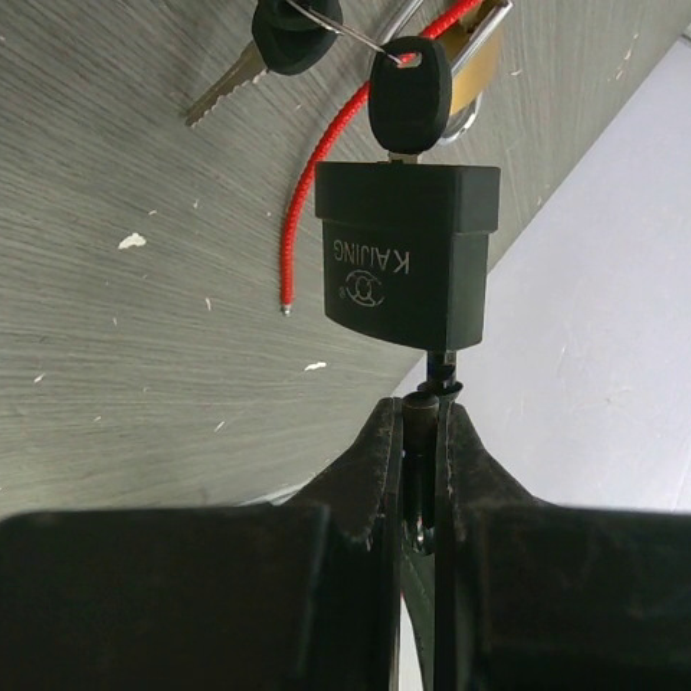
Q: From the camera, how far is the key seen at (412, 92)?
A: 14.1 cm.
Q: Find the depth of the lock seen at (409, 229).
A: 14.2 cm.
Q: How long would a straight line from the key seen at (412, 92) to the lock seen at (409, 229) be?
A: 3.4 cm.
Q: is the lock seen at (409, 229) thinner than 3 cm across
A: No.
